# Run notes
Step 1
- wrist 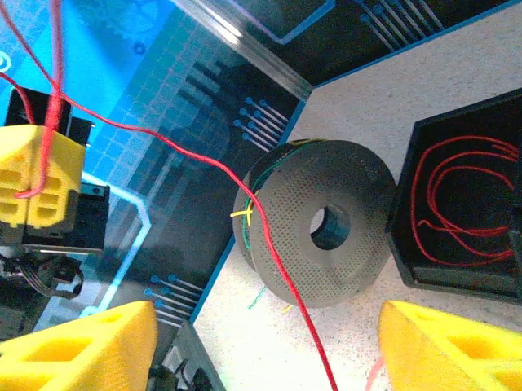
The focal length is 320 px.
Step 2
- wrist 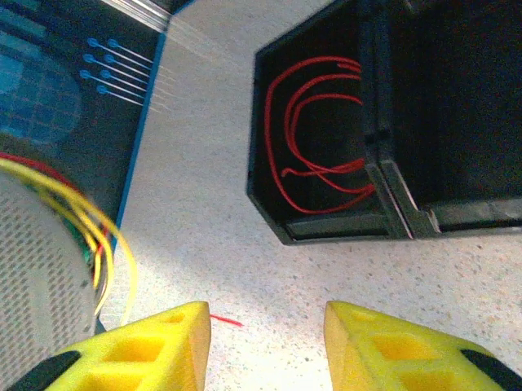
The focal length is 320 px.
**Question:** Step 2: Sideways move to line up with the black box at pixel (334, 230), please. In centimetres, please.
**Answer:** 5.5 to the right

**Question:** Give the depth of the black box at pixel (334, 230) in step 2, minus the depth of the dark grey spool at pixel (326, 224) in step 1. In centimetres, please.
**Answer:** -17.4

